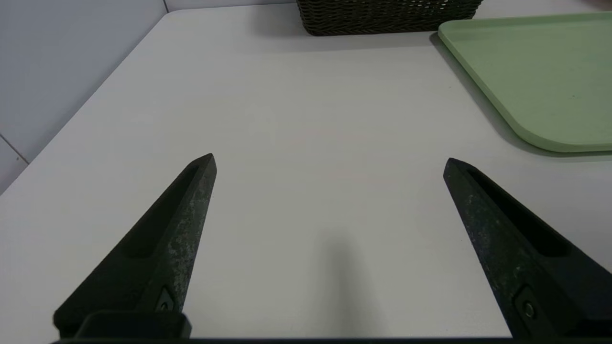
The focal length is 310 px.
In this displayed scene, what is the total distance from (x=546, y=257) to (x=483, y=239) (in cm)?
2.2

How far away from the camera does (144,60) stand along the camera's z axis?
0.41m

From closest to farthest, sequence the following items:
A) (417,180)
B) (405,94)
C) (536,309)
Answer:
(536,309) < (417,180) < (405,94)

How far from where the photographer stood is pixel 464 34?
0.41 meters

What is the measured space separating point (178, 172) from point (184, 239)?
0.18 metres

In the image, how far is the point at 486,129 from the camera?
10.60 inches

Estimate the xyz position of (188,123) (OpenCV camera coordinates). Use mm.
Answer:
(-115, -50, 301)

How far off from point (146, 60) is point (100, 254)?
0.997ft

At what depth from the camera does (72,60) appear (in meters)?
0.33

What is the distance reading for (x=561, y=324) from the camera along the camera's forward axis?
0.07 metres

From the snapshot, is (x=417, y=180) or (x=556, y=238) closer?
(x=556, y=238)

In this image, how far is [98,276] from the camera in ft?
0.22

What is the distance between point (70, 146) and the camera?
0.934ft

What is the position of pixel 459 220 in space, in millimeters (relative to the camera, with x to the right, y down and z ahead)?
(102, 31, 204)

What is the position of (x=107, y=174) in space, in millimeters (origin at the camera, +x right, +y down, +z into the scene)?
(-165, 0, 254)

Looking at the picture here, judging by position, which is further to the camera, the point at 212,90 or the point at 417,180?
the point at 212,90

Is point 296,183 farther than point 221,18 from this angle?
No

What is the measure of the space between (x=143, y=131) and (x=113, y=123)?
0.134ft

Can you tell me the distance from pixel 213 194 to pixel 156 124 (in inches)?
4.78

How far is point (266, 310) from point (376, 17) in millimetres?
392

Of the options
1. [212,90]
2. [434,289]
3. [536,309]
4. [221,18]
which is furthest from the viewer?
[221,18]

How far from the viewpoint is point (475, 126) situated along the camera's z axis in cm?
27.3

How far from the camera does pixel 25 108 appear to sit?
0.27 m
